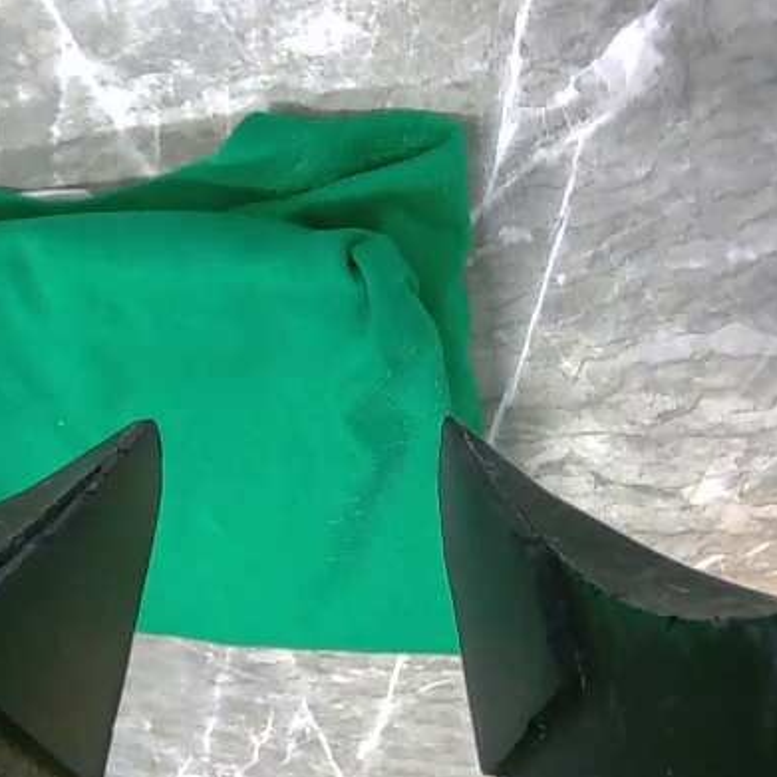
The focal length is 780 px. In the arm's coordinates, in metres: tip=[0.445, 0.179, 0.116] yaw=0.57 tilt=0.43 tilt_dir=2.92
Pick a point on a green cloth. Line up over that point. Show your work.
Green cloth: at (261, 301)
Spot straight below the gripper: (377, 293)
Error right in the image: about -0.032 m
Error up in the image: about -0.008 m
Image right, in the arm's axes = (cos(yaw), sin(yaw)) = (cos(0.57), sin(0.57)) = (0.842, 0.540)
Image up, in the arm's axes = (-sin(yaw), cos(yaw)) = (-0.540, 0.842)
Move = error right * image right + error up * image up = -0.032 * (0.842, 0.540) + (-0.008) * (-0.540, 0.842) = (-0.023, -0.024) m
Target = tip + move = (0.445, 0.179) + (-0.023, -0.024) = (0.422, 0.155) m
Length of the move = sqrt((-0.023)^2 + (-0.024)^2) = 0.033 m
Lined up before moving (within 0.02 m)? 0.033 >= 0.02, so no
